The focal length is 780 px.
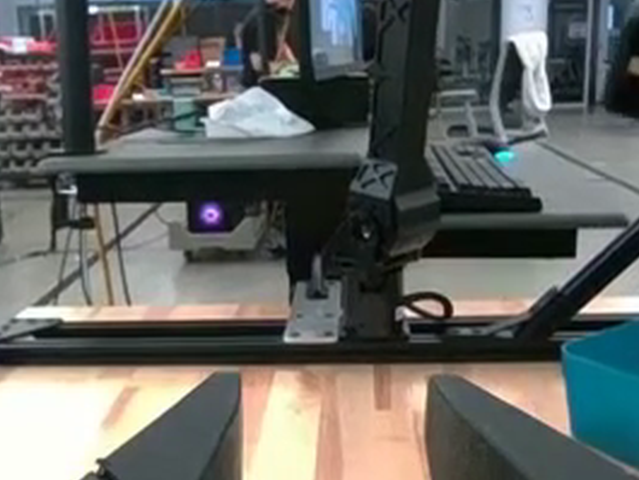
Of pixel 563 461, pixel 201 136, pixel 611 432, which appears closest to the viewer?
pixel 563 461

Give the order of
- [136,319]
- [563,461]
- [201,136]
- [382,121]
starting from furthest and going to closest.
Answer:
[201,136] → [136,319] → [382,121] → [563,461]

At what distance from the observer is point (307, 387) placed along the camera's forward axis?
677mm

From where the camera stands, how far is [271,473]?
535mm

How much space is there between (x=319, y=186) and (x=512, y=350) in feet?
1.05

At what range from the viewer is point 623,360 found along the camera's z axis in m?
0.63

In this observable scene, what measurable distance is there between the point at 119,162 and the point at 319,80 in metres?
0.31

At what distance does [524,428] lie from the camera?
0.09 meters

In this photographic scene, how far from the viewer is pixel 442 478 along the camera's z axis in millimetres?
97

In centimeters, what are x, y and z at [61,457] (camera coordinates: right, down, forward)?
(-19.2, 16.1, 56.2)

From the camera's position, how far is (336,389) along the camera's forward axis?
670mm

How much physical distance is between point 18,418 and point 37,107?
3.91m

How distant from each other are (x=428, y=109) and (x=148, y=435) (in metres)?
0.62

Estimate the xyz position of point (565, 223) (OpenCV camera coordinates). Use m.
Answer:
(0.284, -0.019, 0.931)

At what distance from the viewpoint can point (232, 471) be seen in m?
0.09

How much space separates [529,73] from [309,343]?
129.74 inches

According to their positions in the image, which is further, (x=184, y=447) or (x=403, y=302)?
(x=403, y=302)

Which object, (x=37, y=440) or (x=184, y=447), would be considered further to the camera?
(x=37, y=440)

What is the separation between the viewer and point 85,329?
815 millimetres

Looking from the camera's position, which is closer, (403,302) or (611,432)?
(611,432)

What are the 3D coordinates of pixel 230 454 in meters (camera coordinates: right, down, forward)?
(-0.010, 0.024, 0.085)

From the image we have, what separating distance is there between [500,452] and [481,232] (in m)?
0.90

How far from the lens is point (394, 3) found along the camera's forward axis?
0.65 metres
